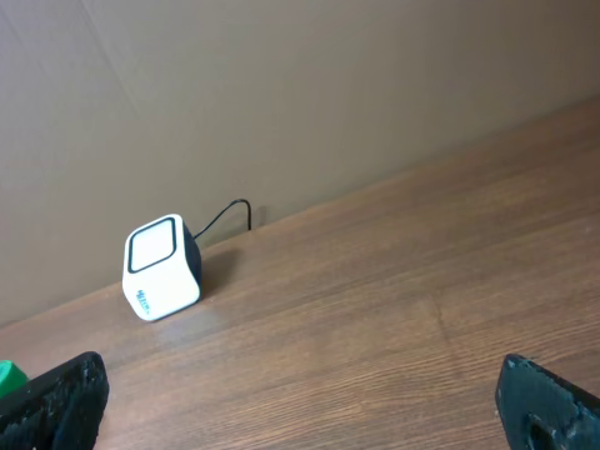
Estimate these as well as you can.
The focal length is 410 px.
Q1. My fingers need to get to the green lid. Left or right, up or down, forward or back, by how much each? Use mm.
A1. It needs 282mm to the left, 215mm down and 208mm forward.

